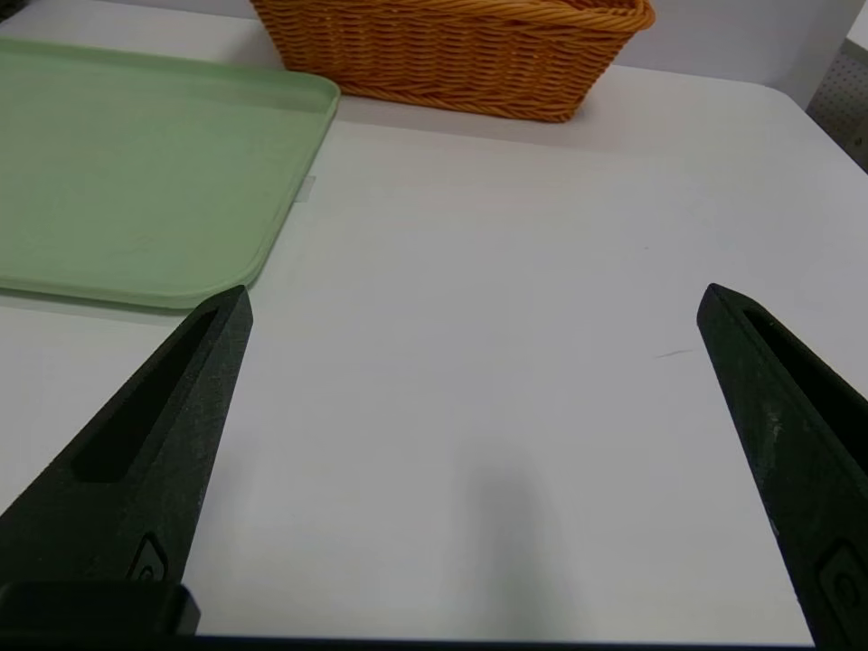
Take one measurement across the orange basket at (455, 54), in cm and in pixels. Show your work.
True size: about 23.7 cm
Opposite edges: (283, 61), (612, 61)
Size in pixels = 612 - 283 = 329 px
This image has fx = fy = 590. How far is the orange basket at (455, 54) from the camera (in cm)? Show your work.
Depth = focal length * true size / size in pixels = 590 * 23.7 / 329 = 42.5 cm
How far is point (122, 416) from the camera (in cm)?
8.2
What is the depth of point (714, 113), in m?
0.49
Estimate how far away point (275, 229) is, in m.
0.30
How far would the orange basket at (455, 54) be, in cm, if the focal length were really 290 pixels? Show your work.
Depth = focal length * true size / size in pixels = 290 * 23.7 / 329 = 20.9 cm
